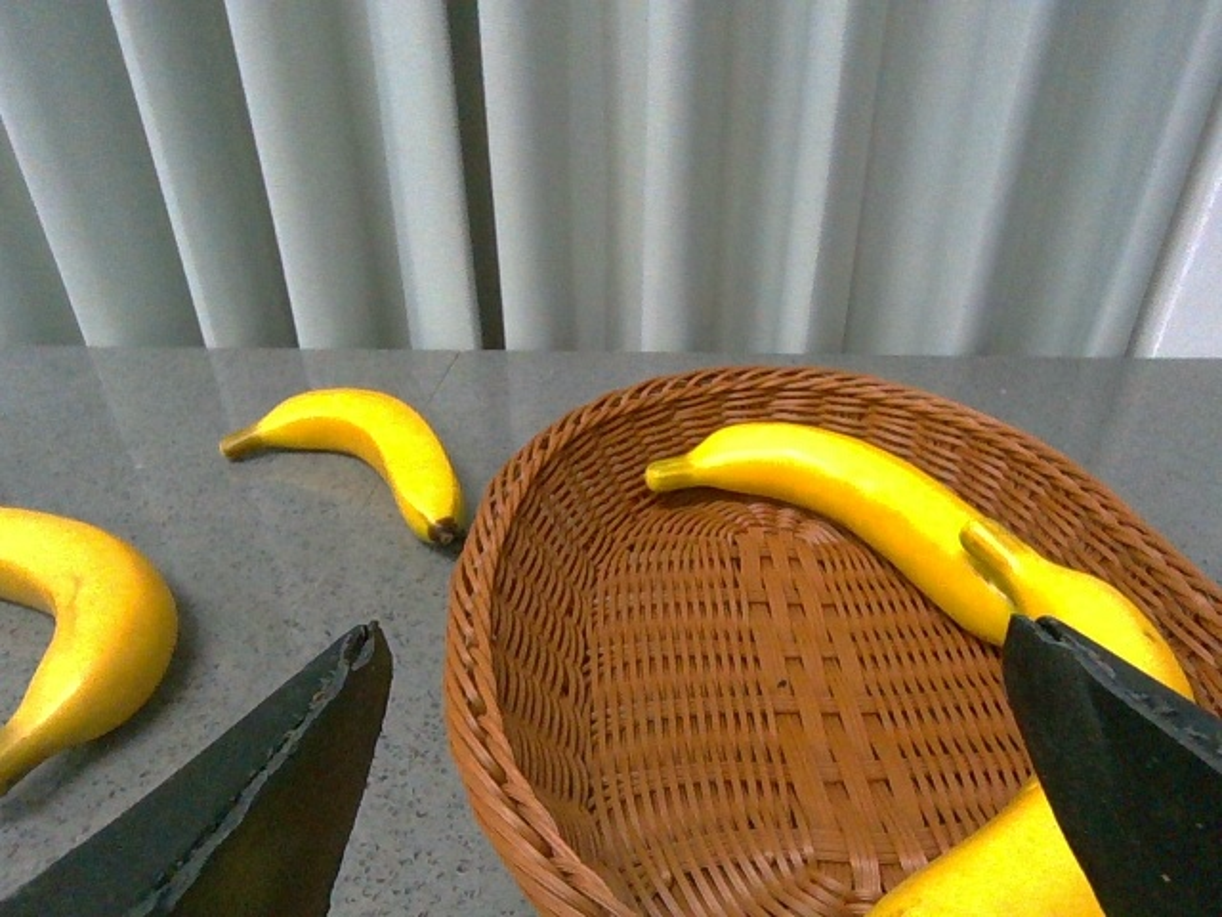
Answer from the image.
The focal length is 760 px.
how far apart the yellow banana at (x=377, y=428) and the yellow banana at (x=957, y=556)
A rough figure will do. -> About 12 inches
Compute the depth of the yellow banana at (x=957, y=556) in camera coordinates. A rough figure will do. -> About 12 inches
